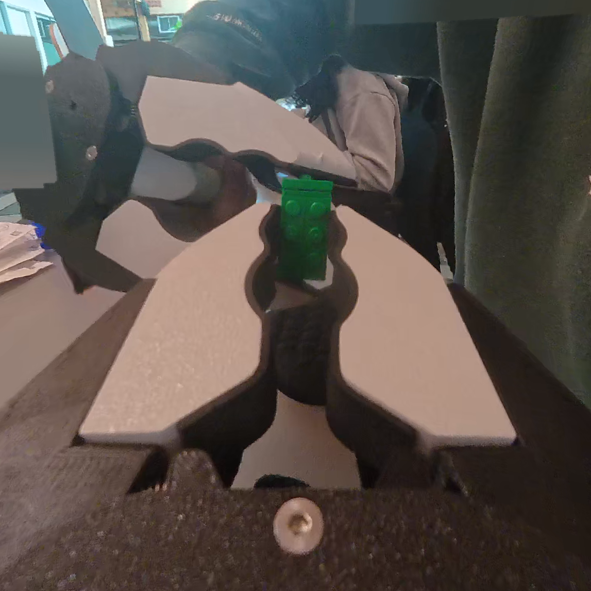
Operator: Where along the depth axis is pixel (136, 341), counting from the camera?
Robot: 8 centimeters
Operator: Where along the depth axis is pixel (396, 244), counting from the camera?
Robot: 11 centimeters
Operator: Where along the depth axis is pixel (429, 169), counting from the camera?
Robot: 103 centimeters
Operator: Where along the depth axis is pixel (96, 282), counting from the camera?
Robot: 17 centimeters
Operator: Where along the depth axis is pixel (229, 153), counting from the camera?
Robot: 14 centimeters
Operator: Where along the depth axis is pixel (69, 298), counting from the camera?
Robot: 48 centimeters
